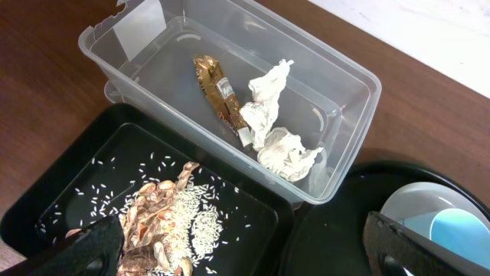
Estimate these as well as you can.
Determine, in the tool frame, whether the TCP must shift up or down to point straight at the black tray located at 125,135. Down
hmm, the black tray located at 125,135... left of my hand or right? Left
